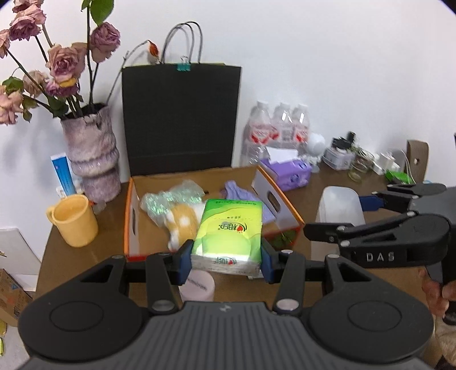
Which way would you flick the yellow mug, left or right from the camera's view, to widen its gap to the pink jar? Left
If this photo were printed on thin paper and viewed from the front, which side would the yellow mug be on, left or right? Left
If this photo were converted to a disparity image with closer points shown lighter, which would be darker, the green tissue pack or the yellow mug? The yellow mug
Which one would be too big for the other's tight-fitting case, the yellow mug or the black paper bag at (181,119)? The black paper bag
